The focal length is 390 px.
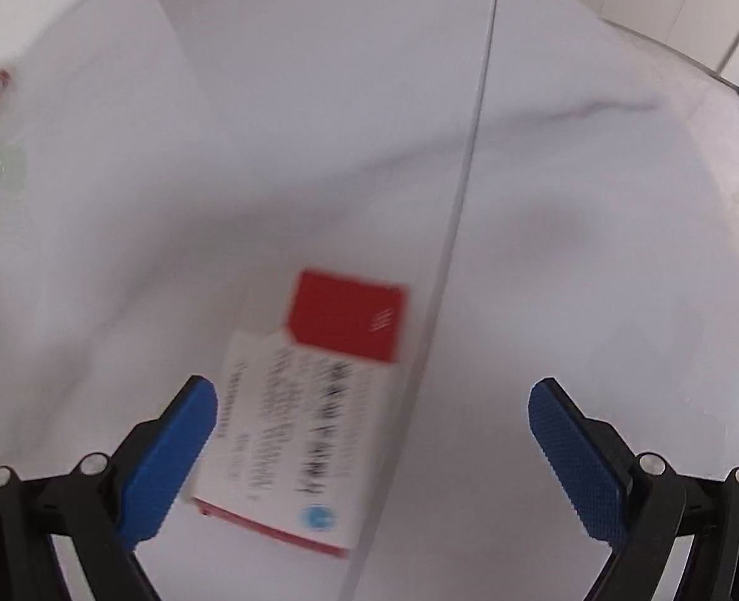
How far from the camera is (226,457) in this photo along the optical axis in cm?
17.0

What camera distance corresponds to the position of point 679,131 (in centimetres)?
23.0

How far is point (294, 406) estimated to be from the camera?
176 millimetres

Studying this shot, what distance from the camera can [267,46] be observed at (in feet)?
0.929

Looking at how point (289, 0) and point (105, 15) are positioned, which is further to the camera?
point (105, 15)

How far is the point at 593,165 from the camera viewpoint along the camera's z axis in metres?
0.224

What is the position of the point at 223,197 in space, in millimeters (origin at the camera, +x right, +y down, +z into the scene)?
(-97, -67, 237)

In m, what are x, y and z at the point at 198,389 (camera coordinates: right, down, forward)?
(-0.048, 0.026, 0.101)

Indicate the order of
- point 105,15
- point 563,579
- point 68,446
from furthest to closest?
point 105,15 > point 68,446 > point 563,579

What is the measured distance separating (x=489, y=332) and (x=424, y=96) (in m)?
0.173

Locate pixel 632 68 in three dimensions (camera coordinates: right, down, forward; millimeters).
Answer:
(249, -214, 254)

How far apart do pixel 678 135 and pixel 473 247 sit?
232 mm

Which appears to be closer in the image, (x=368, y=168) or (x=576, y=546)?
(x=576, y=546)

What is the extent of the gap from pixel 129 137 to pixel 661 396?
43.8 centimetres

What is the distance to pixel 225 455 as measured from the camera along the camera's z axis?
0.559 feet

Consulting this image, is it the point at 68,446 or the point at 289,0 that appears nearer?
the point at 68,446

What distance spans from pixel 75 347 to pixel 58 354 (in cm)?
2.1

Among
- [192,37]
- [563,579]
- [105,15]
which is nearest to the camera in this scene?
[563,579]

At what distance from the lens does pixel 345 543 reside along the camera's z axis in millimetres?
155

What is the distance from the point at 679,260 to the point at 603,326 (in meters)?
0.086

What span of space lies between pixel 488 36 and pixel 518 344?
0.868ft

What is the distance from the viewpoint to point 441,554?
16.7 cm

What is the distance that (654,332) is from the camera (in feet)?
0.622
